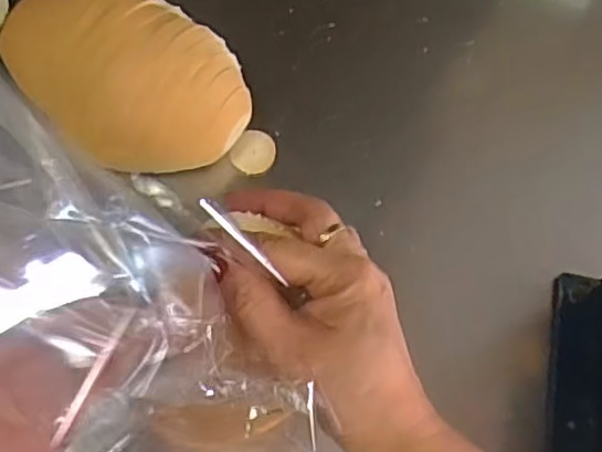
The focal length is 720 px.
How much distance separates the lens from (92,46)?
46.7 cm

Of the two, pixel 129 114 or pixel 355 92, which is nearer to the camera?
pixel 129 114

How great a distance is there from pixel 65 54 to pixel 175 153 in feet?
0.32

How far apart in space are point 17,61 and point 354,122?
0.827ft

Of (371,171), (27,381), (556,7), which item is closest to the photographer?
(27,381)

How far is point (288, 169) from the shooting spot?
535 millimetres

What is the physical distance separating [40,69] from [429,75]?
0.30m

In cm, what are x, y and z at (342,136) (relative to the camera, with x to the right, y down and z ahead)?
(3.2, -6.9, 55.6)

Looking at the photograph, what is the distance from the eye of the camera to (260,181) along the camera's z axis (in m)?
0.53

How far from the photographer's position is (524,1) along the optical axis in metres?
0.63

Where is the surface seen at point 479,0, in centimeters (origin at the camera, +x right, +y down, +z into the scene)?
(15.3, -19.3, 63.1)

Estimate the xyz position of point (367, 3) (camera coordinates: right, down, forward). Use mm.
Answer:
(55, -185, 606)

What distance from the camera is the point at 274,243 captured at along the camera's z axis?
0.32 meters

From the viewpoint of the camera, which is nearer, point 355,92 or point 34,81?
point 34,81

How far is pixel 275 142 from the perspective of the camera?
0.54 meters

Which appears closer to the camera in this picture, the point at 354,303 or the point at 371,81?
the point at 354,303

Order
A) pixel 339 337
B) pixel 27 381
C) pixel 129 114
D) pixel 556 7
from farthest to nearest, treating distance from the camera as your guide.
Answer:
pixel 556 7 > pixel 129 114 > pixel 339 337 > pixel 27 381

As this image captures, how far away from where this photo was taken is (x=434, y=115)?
0.57 metres

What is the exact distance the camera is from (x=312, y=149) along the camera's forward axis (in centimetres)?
54.6

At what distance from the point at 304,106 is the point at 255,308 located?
0.29 metres

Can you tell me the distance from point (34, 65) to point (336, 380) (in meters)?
0.33

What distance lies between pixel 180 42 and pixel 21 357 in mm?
280

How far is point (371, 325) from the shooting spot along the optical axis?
0.30 meters
